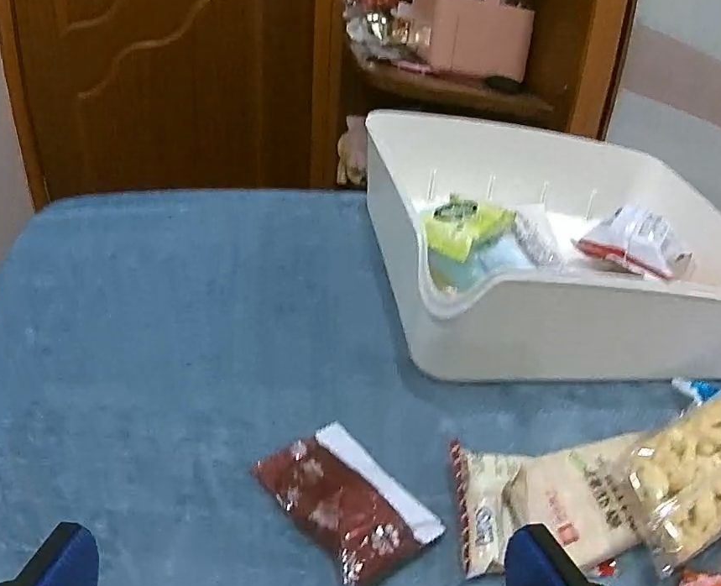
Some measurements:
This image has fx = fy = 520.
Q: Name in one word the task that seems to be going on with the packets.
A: Sorting
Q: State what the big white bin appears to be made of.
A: Smooth, rigid plastic
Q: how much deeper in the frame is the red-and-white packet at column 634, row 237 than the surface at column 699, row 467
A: 18.9 centimetres
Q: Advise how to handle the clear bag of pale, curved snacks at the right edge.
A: Grip it gently so that the snacks inside don't get crushed.
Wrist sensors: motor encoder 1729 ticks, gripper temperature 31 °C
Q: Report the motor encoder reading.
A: 1729 ticks
